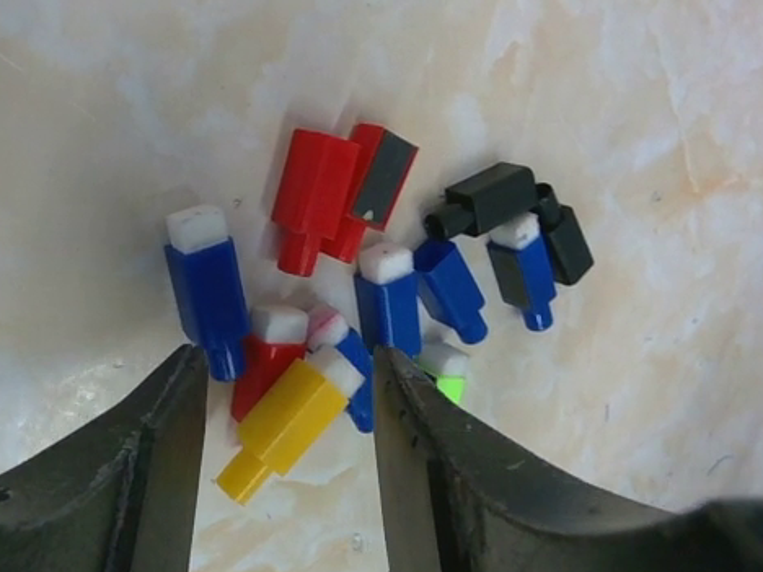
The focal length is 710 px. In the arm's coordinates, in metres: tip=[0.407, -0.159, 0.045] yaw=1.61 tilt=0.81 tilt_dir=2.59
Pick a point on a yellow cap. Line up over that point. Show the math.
Yellow cap: pixel (243, 475)
Going straight down, the gripper lands at: (248, 338)
Gap right in the picture ≈ -0.006 m
Gap up in the picture ≈ -0.029 m
Picture right, in the arm's axes = (cos(yaw), sin(yaw)) = (cos(1.61), sin(1.61)) = (-0.039, 0.999)
Picture up, in the arm's axes = (-sin(yaw), cos(yaw)) = (-0.999, -0.039)
Move = gap right × picture right + gap up × picture up = -0.006 × (-0.039, 0.999) + (-0.029) × (-0.999, -0.039) = (0.029, -0.005) m
Target = tip + move = (0.407, -0.159) + (0.029, -0.005) = (0.436, -0.164) m
Distance to move = √(0.029² + (-0.005)²) = 0.029 m
Lined up to begin with (within 0.02 m)? 0.029 ≥ 0.02, so no
